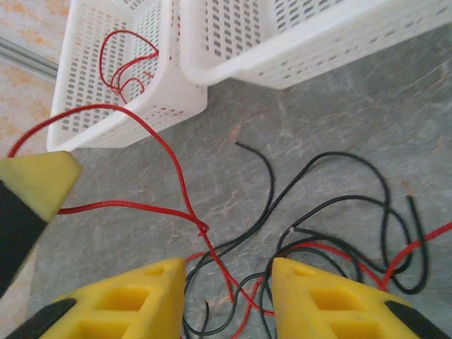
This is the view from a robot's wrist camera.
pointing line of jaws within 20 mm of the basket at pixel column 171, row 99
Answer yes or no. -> no
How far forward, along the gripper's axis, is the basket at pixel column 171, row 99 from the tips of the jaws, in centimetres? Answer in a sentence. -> Depth-wise, along the approach, the basket at pixel column 171, row 99 lies in front of the fingers by 22.7 cm.
